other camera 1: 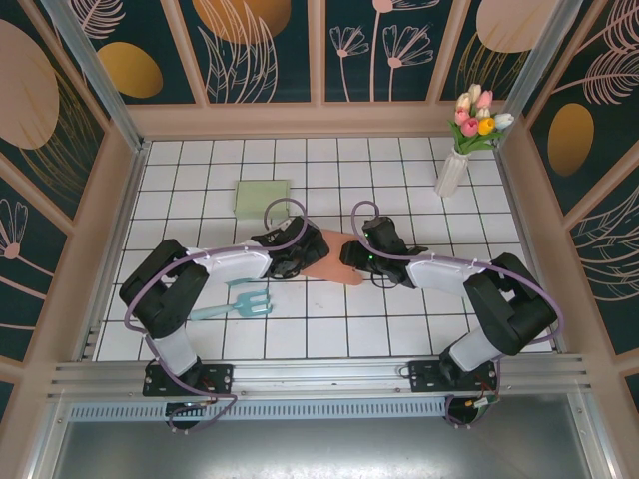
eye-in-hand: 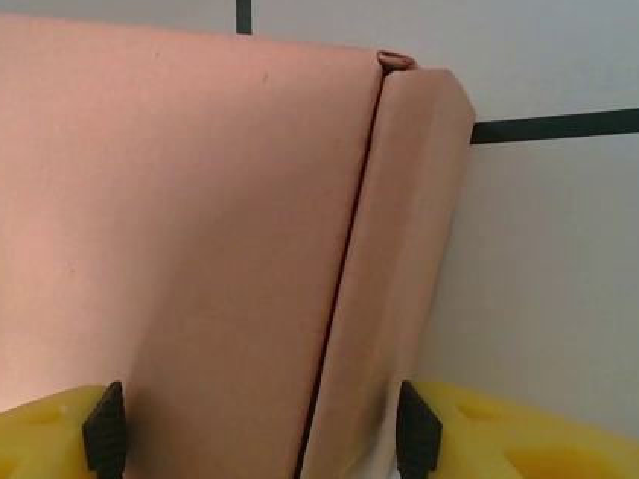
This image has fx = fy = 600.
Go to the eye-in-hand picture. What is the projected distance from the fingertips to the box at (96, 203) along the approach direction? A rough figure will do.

0.02 m

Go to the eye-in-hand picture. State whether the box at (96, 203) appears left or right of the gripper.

left

